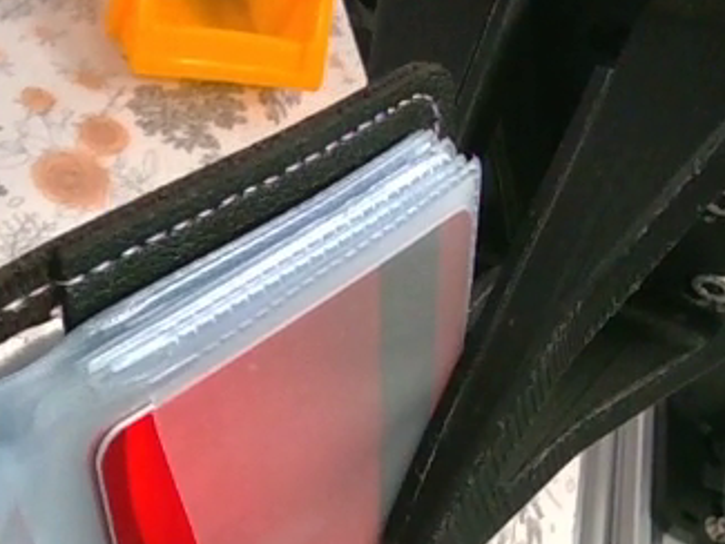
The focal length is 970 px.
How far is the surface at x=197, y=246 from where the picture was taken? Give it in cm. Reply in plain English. The distance between the lens and the surface at x=197, y=246 is 8.9 cm.
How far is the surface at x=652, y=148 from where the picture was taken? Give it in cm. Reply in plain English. The distance between the lens and the surface at x=652, y=148 is 12.2 cm.
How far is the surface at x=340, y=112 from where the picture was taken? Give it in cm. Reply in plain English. The distance between the lens and the surface at x=340, y=112 is 10.4 cm.
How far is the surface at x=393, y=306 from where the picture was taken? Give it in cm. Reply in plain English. The distance between the lens and the surface at x=393, y=306 is 10.5 cm.
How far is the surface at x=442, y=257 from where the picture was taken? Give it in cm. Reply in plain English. The distance between the lens and the surface at x=442, y=257 is 11.0 cm.
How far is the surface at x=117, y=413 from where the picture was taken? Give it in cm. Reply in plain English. The distance between the lens and the surface at x=117, y=413 is 7.6 cm.
